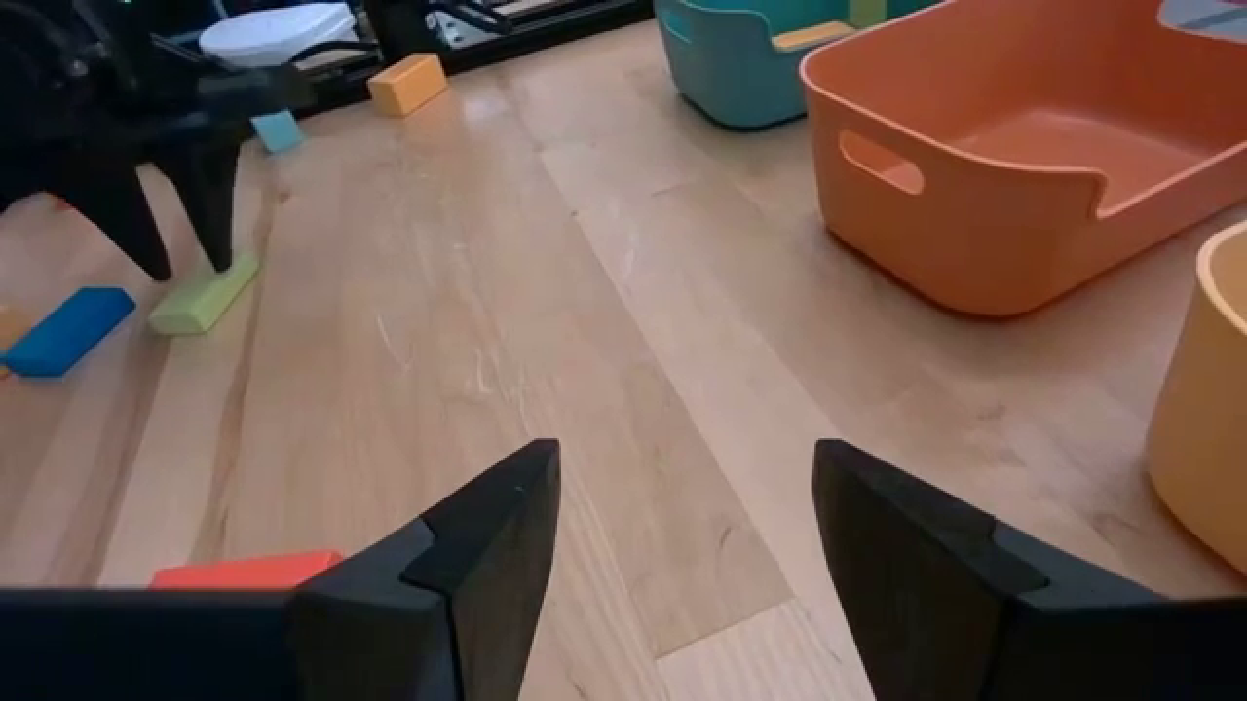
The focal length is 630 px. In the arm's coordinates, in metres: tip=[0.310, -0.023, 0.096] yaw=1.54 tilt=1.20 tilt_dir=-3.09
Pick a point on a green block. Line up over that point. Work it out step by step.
Green block: at (205, 296)
Spot straight below the gripper: (742, 687)
Offset right in the image ≈ -0.266 m
Offset up in the image ≈ 0.212 m
Image right, in the arm's axes = (cos(yaw), sin(yaw)) = (cos(1.54), sin(1.54)) = (0.031, 1.000)
Image up, in the arm's axes = (-sin(yaw), cos(yaw)) = (-1.000, 0.031)
Move = offset right × image right + offset up × image up = -0.266 × (0.031, 1.000) + 0.212 × (-1.000, 0.031) = (-0.220, -0.259) m
New position = tip + move = (0.310, -0.023) + (-0.220, -0.259) = (0.090, -0.282) m
Length of the move = √((-0.220)² + (-0.259)²) = 0.340 m
Lined up already (within 0.02 m)? 0.340 ≥ 0.02, so no
